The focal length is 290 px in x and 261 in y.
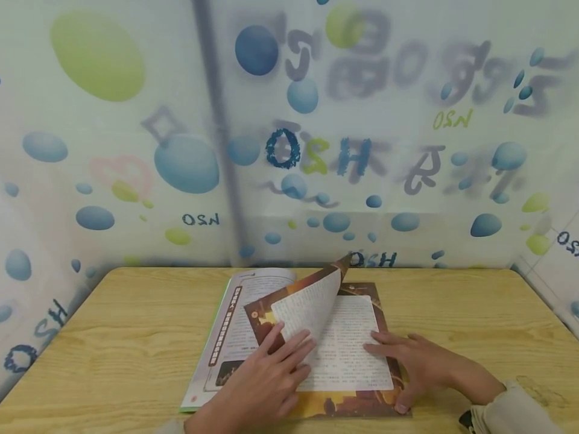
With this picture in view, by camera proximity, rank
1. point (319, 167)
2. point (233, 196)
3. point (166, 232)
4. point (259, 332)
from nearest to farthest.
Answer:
point (259, 332), point (319, 167), point (233, 196), point (166, 232)

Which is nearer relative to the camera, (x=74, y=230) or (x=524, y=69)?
(x=524, y=69)

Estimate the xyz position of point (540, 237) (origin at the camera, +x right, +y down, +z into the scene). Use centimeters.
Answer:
(56.0, 5.2, 60.1)

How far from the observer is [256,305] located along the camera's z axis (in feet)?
1.48

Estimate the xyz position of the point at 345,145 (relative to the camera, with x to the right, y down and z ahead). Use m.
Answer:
(0.100, -0.142, 0.504)

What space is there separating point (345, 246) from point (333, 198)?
0.15 meters

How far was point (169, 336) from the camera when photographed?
557 mm

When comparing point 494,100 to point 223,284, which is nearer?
point 494,100

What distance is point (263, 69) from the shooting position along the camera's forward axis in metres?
0.45

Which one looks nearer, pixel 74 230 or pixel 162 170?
pixel 162 170

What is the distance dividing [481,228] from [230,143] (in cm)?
56.1

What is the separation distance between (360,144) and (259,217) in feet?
0.92

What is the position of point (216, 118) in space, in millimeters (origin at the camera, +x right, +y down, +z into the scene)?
(-122, -185, 491)

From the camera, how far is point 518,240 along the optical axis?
0.61m

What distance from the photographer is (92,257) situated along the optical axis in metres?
0.66

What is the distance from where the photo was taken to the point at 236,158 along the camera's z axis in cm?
54.0

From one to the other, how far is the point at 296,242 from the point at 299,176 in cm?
19.0

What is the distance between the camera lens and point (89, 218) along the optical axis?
2.062ft

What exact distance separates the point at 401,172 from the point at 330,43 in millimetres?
270

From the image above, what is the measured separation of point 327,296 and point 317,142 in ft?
1.04

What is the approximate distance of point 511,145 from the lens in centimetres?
50.0

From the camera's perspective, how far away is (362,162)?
0.52 m

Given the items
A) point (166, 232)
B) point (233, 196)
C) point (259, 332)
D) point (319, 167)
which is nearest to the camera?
point (259, 332)
